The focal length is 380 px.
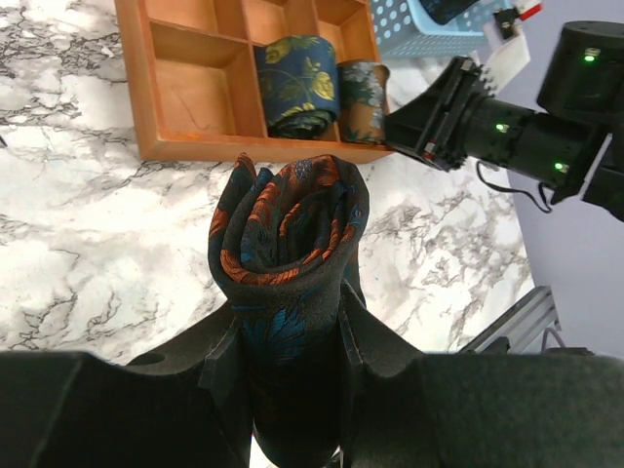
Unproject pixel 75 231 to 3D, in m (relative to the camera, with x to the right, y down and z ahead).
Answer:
(-0.167, -0.005, 0.264)

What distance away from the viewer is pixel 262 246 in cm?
10.2

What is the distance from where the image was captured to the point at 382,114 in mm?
381

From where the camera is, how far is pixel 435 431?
0.034m

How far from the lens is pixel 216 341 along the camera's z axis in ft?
0.281

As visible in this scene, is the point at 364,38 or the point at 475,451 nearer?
the point at 475,451

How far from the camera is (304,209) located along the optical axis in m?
0.114

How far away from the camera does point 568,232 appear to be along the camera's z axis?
684 millimetres

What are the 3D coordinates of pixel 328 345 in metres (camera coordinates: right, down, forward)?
(0.003, 0.028, 0.099)

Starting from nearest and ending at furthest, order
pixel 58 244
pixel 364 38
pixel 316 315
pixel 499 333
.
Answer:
pixel 316 315
pixel 58 244
pixel 364 38
pixel 499 333

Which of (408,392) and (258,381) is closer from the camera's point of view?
(408,392)

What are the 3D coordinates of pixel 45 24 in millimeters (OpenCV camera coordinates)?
(-192, -152, 269)

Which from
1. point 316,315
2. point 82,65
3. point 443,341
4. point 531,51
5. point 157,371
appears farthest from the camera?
point 531,51

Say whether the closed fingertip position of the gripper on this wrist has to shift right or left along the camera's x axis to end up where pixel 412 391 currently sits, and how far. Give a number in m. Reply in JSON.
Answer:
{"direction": "right", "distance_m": 0.017}

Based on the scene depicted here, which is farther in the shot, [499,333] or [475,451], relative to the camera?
[499,333]

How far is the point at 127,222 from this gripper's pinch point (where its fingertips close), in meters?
0.194

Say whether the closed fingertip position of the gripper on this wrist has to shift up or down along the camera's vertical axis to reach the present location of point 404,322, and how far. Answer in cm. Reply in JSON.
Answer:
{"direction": "down", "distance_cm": 8.4}

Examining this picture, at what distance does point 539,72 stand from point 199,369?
0.780 meters

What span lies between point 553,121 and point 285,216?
310 mm

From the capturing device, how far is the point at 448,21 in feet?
2.007

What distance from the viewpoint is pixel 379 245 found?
0.461m

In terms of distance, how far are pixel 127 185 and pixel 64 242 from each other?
0.195 ft

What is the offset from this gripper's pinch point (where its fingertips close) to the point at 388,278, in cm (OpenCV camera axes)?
(9.5, 2.9, 31.4)

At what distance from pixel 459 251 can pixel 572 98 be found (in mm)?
308

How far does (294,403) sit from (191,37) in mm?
300

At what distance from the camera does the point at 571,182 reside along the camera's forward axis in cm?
32.0
